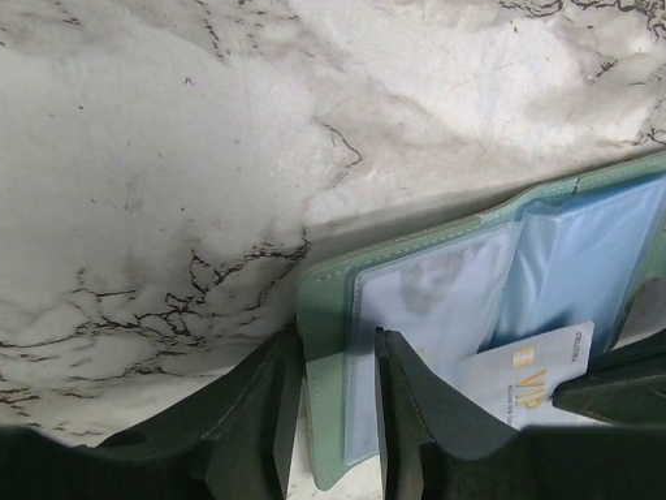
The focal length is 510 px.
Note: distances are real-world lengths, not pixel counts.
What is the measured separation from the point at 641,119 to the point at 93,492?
0.19 meters

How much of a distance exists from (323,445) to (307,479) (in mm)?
26

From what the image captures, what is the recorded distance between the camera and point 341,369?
0.16 m

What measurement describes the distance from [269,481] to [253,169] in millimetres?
73

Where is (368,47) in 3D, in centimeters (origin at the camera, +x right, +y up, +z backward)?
(0.8, 4.6, -11.7)

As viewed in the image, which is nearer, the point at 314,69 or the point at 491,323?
the point at 314,69

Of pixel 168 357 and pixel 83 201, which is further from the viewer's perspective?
pixel 168 357

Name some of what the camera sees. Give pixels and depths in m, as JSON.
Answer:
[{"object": "card holder", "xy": [458, 297], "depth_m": 0.160}, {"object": "credit card", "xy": [530, 378], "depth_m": 0.200}]

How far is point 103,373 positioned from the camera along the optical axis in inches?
5.16

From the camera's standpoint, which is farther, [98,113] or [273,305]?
[273,305]

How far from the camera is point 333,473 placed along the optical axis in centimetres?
18.9

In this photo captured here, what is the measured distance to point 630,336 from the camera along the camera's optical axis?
25.0 centimetres

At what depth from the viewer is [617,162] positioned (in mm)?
175

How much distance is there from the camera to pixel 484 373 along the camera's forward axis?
19.0cm

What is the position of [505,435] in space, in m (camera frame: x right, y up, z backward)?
(0.025, -0.027, -0.073)

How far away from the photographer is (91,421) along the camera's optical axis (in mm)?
137

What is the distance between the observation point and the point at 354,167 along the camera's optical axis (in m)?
0.13

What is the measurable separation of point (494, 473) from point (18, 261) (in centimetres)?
10.6
